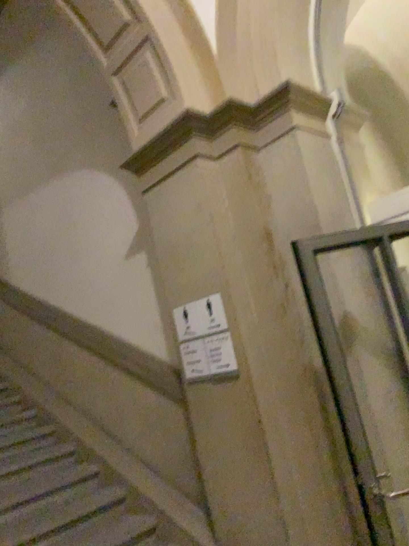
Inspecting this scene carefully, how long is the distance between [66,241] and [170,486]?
248 cm

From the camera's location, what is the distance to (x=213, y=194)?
2.52m

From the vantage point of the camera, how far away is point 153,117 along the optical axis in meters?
2.88

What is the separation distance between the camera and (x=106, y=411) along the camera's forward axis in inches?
146

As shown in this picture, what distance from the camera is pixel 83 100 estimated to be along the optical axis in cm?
407

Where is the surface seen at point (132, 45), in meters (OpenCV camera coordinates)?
(-0.43, -1.35, 2.75)

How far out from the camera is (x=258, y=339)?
2422 millimetres

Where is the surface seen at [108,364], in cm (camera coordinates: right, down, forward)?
(-78, 80, 371)

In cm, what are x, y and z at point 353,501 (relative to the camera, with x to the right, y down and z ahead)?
(74, 115, 224)

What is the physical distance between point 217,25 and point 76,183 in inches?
84.5

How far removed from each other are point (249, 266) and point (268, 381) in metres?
0.62

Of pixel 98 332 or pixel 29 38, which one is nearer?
pixel 98 332

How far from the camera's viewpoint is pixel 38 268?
4934 millimetres

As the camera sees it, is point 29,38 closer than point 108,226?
No

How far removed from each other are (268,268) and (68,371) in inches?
100

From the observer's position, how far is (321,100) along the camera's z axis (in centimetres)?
261

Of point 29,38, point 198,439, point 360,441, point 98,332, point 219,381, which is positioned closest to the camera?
point 360,441

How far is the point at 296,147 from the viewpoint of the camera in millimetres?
2514

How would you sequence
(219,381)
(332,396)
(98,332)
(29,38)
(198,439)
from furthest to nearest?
(29,38) > (98,332) > (198,439) > (219,381) > (332,396)

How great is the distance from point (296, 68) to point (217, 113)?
51 centimetres

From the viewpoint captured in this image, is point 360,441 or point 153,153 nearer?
point 360,441

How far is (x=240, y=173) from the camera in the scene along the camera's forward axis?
2.54 meters

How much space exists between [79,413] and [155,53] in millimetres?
2919
